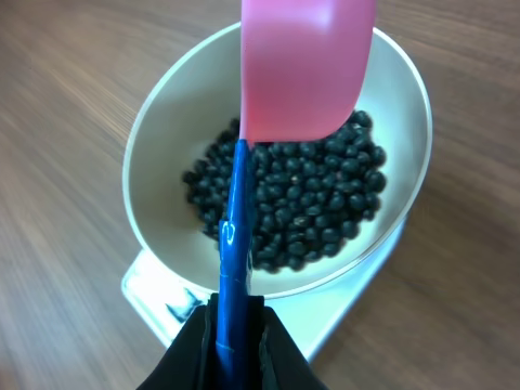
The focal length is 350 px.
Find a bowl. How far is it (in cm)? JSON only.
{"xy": [190, 107], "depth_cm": 24.6}
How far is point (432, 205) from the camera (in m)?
0.235
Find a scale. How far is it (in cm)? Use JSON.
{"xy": [164, 299], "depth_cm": 27.3}
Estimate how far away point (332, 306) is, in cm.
21.8
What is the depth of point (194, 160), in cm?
26.1
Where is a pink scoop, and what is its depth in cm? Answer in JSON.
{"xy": [306, 36], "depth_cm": 10.1}
